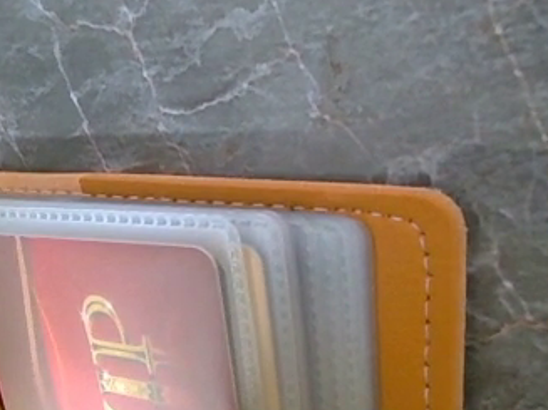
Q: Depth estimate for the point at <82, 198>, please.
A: The depth is 9.7 centimeters.
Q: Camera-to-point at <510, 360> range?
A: The depth is 8.1 centimeters.
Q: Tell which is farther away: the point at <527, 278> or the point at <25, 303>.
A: Looks like the point at <25, 303>.
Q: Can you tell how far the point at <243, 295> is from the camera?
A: That's 8.4 centimeters.
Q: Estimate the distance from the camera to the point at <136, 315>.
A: Close to 9.2 centimeters.
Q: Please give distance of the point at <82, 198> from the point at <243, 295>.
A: About 3.0 centimeters apart.
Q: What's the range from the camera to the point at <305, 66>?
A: The depth is 8.3 centimeters.
